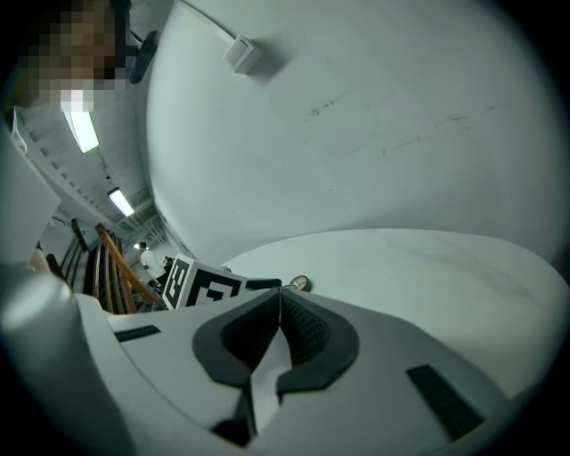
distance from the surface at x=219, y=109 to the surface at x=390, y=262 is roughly 673 mm
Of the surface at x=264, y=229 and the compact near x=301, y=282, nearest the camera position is the compact near x=301, y=282.
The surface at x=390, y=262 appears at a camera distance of 216 mm.
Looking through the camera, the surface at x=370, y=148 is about 247 mm away.
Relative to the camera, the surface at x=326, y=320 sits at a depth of 63 mm.
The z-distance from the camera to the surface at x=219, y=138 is 451 mm.
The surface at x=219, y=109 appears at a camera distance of 369 mm.
